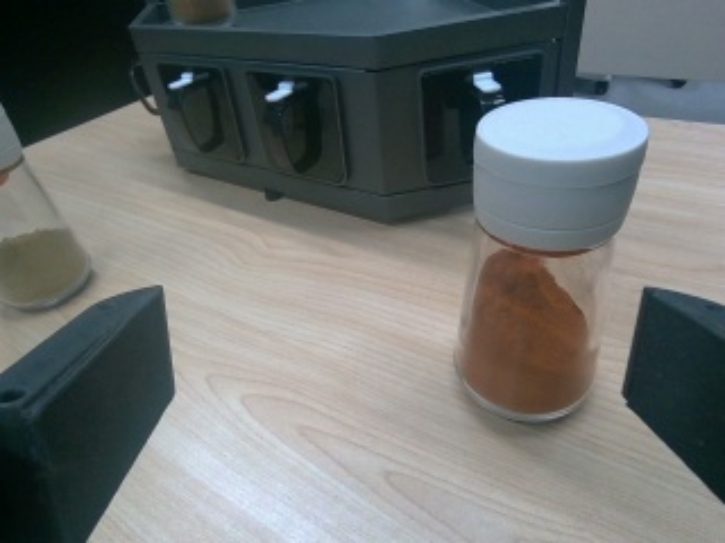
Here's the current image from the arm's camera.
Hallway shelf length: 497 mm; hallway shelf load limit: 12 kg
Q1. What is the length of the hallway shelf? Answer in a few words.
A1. 497 mm

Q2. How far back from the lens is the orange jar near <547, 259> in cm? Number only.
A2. 17

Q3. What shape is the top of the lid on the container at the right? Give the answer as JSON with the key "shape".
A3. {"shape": "round"}

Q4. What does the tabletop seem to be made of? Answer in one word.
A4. Wood

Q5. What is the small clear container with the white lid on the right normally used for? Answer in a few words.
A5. storing ground spices

